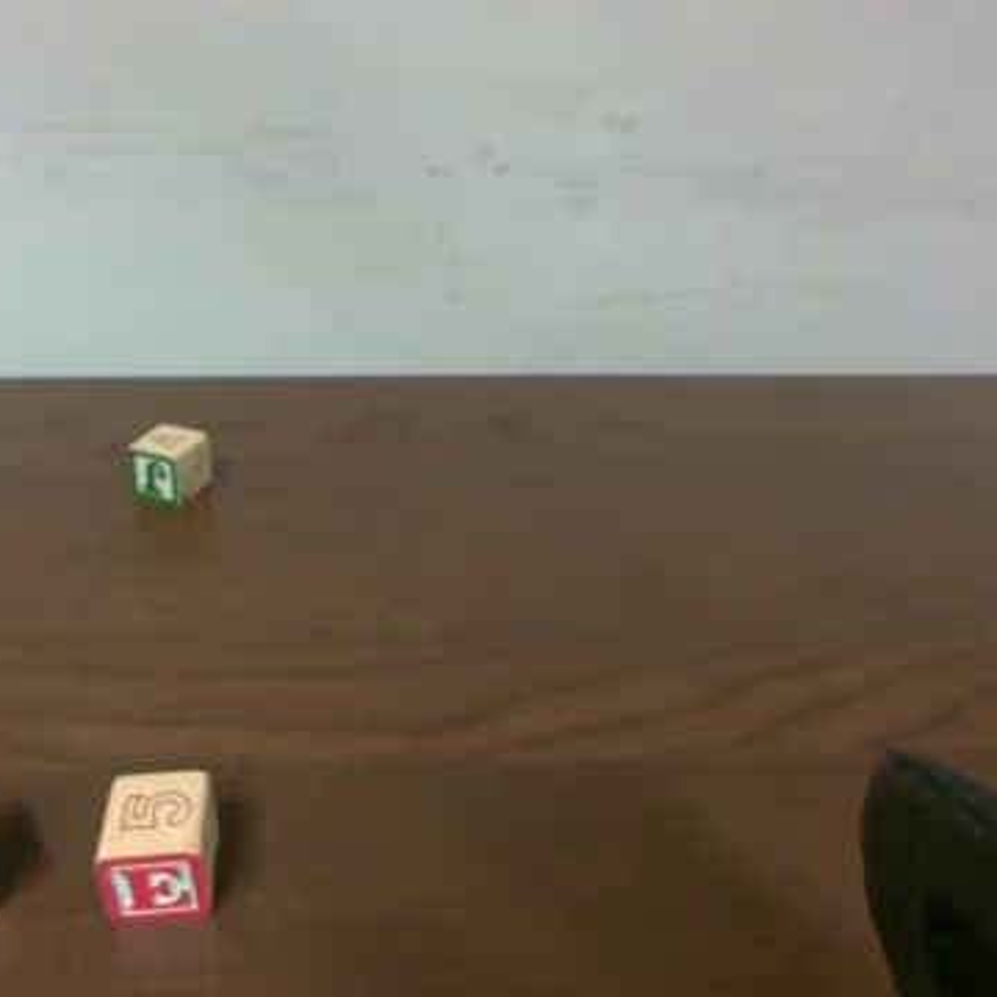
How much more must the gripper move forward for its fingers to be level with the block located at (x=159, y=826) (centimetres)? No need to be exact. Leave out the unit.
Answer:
13
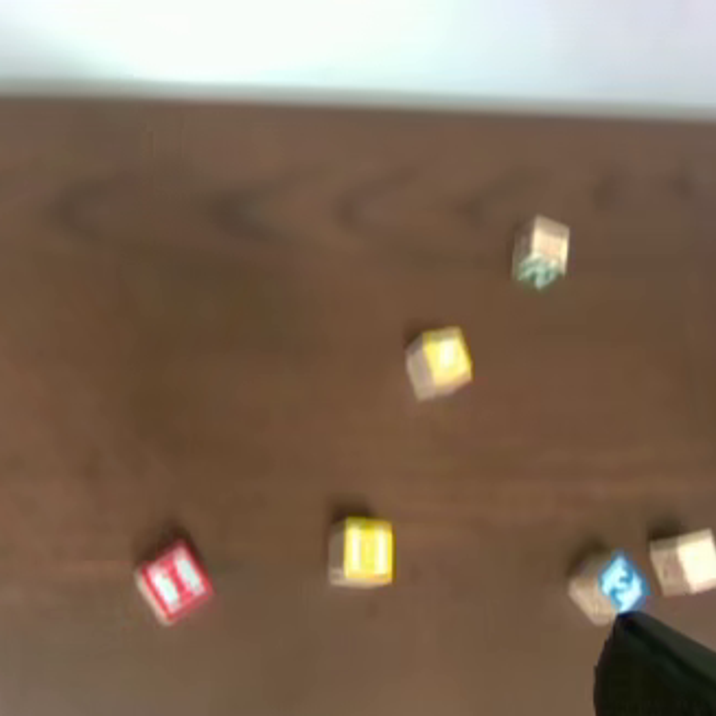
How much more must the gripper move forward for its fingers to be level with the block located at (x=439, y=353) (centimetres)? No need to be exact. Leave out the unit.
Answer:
37
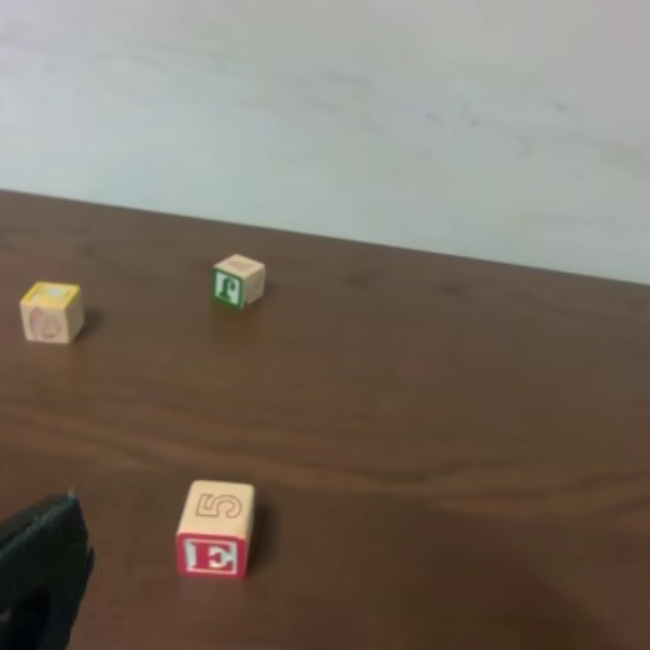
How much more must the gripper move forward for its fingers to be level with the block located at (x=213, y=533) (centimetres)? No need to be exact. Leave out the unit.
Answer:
12
